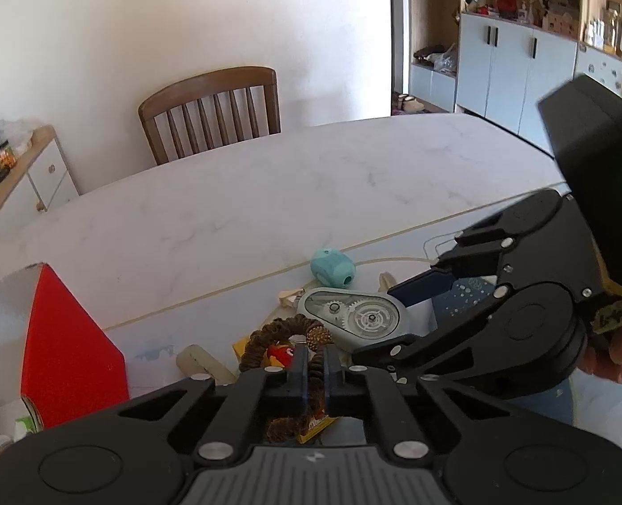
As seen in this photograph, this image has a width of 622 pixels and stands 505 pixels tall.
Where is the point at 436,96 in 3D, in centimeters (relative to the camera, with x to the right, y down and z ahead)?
(105.7, -133.7, 246.4)

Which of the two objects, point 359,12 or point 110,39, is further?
point 359,12

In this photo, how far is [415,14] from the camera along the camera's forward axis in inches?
90.16

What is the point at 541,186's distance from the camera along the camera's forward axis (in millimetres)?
369

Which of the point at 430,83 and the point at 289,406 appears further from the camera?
the point at 430,83

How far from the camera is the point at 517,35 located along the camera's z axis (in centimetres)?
147.0

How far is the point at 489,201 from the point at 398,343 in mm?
265

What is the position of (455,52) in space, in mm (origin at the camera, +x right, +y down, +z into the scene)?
(1148, -1628, 2135)

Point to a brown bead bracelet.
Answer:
(273, 332)

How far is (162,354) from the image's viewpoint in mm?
228

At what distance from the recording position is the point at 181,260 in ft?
1.003

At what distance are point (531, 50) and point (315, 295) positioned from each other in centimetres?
222.7

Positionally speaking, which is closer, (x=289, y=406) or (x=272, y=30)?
(x=289, y=406)

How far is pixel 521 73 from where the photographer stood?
1599 mm

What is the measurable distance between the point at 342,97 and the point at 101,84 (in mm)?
883

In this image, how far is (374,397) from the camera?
0.078 m

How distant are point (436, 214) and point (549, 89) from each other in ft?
6.503

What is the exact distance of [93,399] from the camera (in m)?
0.146
